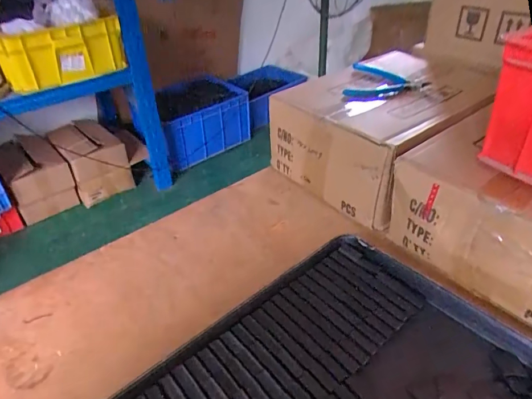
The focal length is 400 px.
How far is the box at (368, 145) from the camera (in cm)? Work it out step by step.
Edges: (268, 100), (493, 99)
Actual size ≈ 38.6 cm
Size in the image = √((493 − 268)² + (100 − 99)²) = 225 px
Distance from the camera = focal length × actual size / size in the image = 400 × 38.6 / 225 = 68.6 cm
